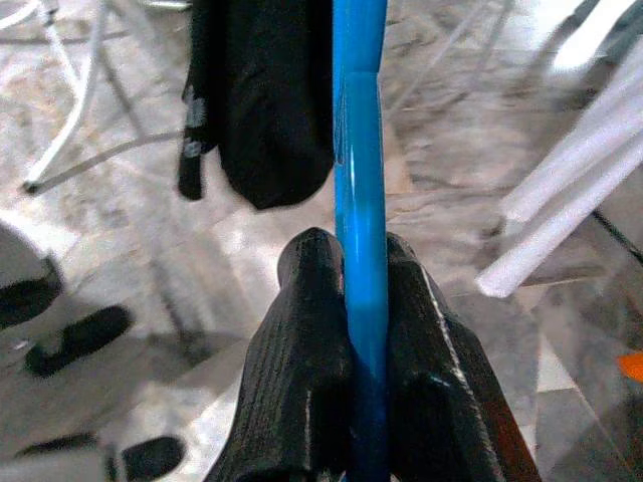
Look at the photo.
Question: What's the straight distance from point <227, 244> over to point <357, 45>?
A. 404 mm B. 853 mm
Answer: B

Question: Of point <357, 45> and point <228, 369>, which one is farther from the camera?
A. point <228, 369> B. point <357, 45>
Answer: A

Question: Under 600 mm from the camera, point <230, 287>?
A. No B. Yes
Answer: A

